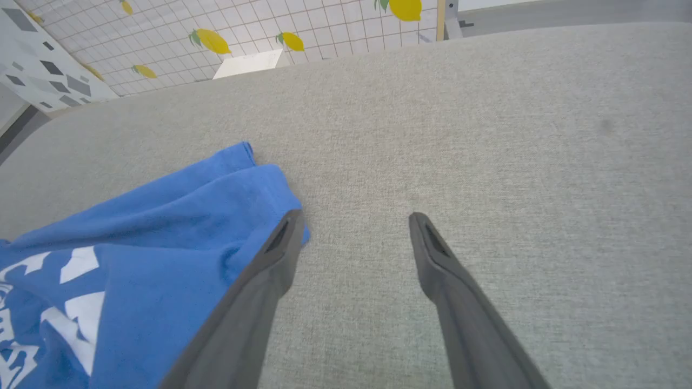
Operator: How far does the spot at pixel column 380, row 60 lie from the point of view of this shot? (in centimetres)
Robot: About 30.9 cm.
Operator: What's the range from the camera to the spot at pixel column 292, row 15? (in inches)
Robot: About 28.6 in.
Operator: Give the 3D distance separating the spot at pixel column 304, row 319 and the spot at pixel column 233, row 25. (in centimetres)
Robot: About 88.0 cm.
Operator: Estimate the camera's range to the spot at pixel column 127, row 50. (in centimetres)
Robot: About 86.7 cm.
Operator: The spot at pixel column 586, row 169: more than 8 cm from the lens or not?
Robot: Yep.
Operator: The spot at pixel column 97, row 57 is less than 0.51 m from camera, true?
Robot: Nope.
